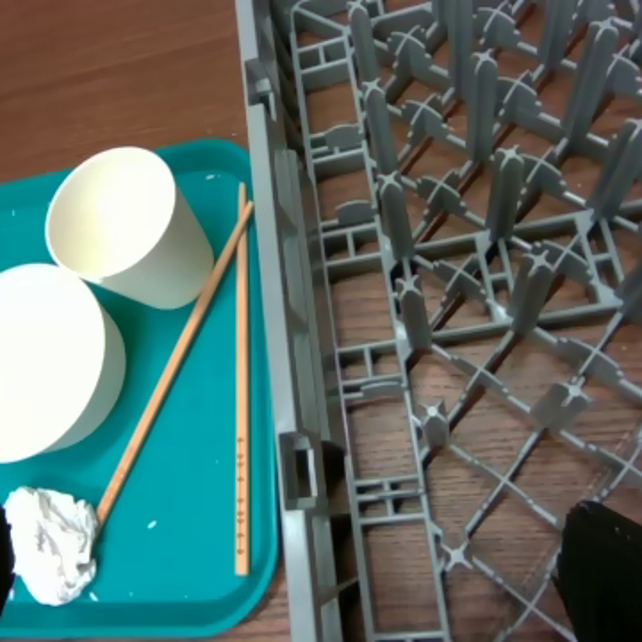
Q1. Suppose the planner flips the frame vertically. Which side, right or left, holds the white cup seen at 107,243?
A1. left

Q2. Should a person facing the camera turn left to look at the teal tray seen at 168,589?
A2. no

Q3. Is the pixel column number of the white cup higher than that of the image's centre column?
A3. no

